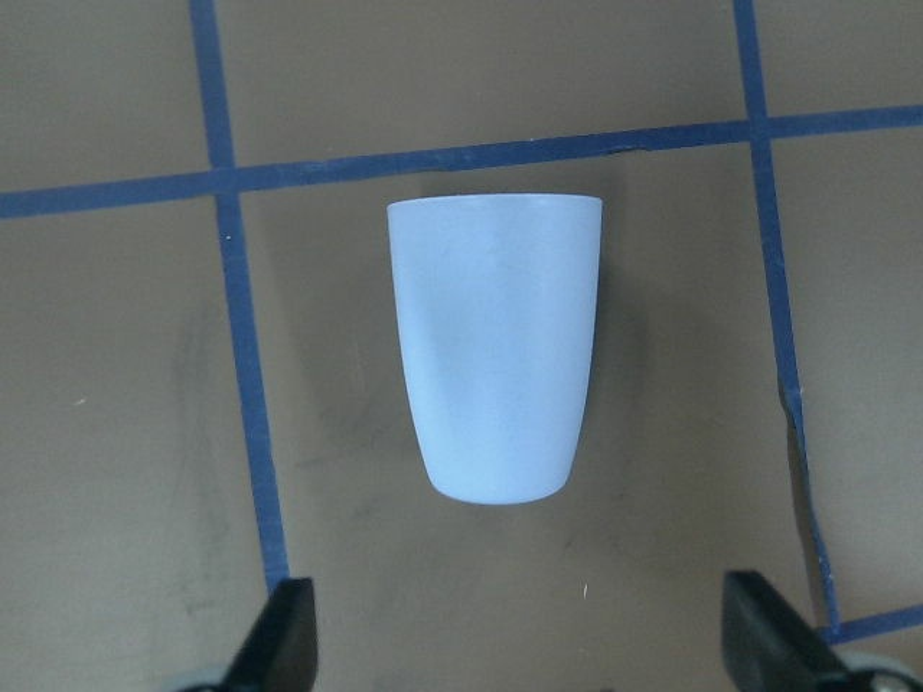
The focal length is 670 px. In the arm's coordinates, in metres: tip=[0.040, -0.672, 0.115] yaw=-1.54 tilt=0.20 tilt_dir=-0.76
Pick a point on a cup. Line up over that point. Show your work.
Cup: at (495, 270)
Where the gripper would land: (453, 496)
Error right in the image ~ 0.006 m
Error up in the image ~ 0.085 m
Image right, in the arm's axes = (cos(yaw), sin(yaw)) = (cos(-1.54), sin(-1.54)) = (0.031, -1.000)
Image up, in the arm's axes = (-sin(yaw), cos(yaw)) = (1.000, 0.031)
Move = error right * image right + error up * image up = 0.006 * (0.031, -1.000) + 0.085 * (1.000, 0.031) = (0.085, -0.003) m
Goal = tip + move = (0.040, -0.672) + (0.085, -0.003) = (0.125, -0.675) m
Distance to move = sqrt(0.085**2 + (-0.003)**2) = 0.085 m
Already lined up (within 0.02 m)? 0.085 >= 0.02, so no
